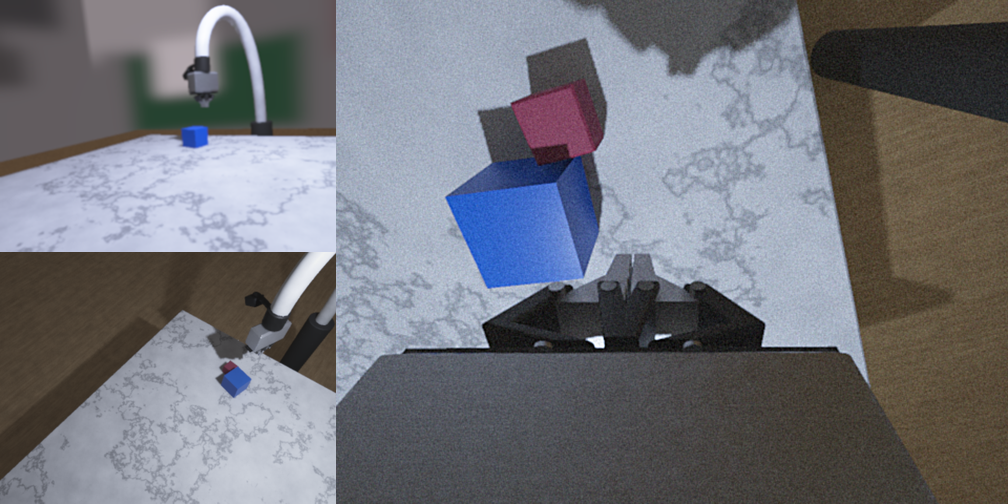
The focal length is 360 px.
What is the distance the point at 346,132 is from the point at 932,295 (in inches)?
53.01

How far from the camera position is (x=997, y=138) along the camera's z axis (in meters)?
0.875

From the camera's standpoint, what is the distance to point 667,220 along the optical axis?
24.8cm

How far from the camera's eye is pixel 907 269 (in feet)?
3.490

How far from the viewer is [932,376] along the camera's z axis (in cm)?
129.8

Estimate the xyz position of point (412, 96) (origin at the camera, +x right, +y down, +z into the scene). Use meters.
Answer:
(-0.150, -0.090, 0.204)

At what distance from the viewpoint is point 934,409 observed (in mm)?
1394

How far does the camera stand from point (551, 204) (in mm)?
179

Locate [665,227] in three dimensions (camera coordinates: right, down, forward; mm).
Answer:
(-5, -17, 251)

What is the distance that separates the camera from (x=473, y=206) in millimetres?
179

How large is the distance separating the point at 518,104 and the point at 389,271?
0.184m

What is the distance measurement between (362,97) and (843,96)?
2.858 feet

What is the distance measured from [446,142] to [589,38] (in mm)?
109

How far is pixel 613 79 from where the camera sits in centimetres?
20.3

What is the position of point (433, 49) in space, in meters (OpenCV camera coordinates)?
(-0.130, -0.111, 0.193)

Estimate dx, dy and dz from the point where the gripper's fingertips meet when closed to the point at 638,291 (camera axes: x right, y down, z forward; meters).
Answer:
(0.004, 0.002, -0.029)

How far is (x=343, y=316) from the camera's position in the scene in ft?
0.939

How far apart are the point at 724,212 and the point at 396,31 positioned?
0.212m

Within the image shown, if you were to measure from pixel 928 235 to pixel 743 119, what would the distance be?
1.029 meters
